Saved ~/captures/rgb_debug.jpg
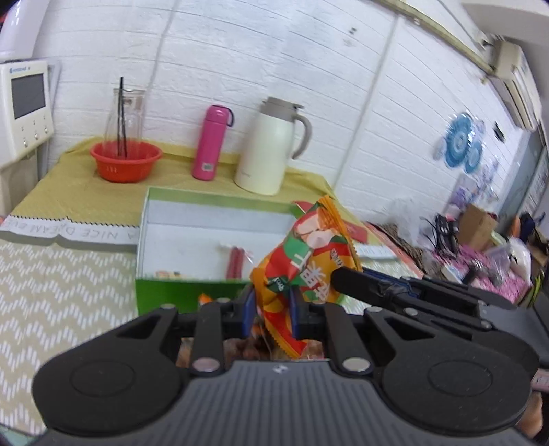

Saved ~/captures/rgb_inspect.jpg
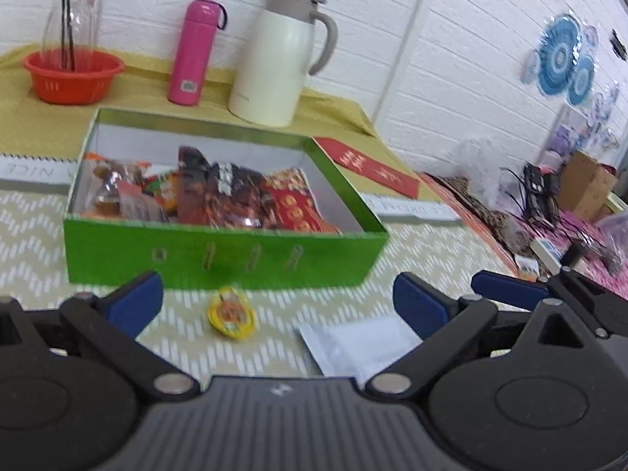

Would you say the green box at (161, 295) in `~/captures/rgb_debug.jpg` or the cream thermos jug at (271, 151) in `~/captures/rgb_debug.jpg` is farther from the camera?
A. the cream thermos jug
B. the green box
A
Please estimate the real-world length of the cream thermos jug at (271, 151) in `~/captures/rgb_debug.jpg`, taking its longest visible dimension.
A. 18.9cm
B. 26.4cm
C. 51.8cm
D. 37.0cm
B
